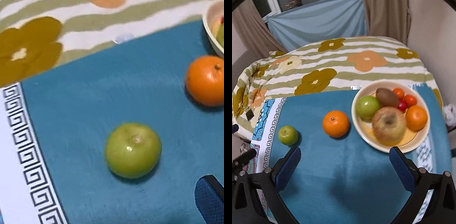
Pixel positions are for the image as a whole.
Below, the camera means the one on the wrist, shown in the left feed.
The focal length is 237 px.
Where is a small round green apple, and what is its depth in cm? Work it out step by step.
Position in the image: (133, 150)
Edge pixels: (125, 178), (139, 123)
Span in pixels = sqrt((139 - 125)^2 + (178 - 123)^2) = 57 px
Actual span: about 5.1 cm
Depth = focal length * actual span / span in pixels = 237 * 5.1 / 57 = 21.2 cm
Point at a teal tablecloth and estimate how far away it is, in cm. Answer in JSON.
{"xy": [174, 218], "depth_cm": 20.0}
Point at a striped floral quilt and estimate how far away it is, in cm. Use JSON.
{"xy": [21, 26], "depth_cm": 64.6}
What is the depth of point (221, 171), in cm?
21.8
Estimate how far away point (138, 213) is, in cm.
20.6
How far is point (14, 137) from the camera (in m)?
0.259
